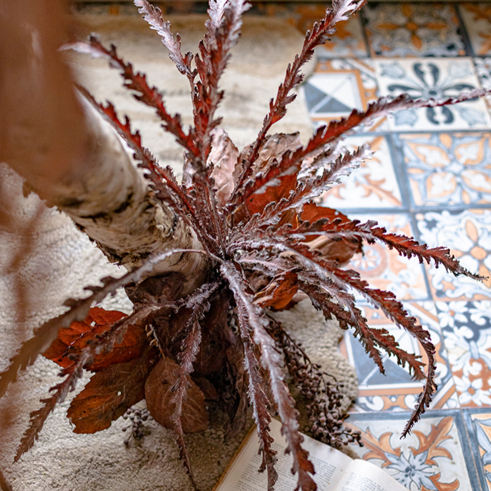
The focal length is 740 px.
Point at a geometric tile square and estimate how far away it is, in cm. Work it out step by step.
Location: (397, 375)
Edge pixels: (379, 410), (426, 301)
Span in pixels = √((426 - 379)² + (410 - 301)²) = 119 px
True span ≈ 20.6 cm
Distance from the camera = focal length × true span / span in pixels = 740 × 20.6 / 119 = 128.1 cm
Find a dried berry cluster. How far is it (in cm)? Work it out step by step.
Location: (316, 392)
Edge pixels: (273, 321), (345, 443)
Span in pixels = √((345 - 273)² + (443 - 321)²) = 142 px
True span ≈ 22.6 cm
Distance from the camera = focal length × true span / span in pixels = 740 × 22.6 / 142 = 117.8 cm
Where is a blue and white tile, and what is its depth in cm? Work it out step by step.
Location: (434, 88)
Edge pixels: (376, 72), (488, 113)
Span in pixels = √((488 - 376)² + (113 - 72)²) = 119 px
True span ≈ 27.0 cm
Distance from the camera = focal length × true span / span in pixels = 740 × 27.0 / 119 = 167.9 cm
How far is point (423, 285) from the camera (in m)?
1.383
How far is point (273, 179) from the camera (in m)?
0.969
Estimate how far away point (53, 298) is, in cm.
131.5
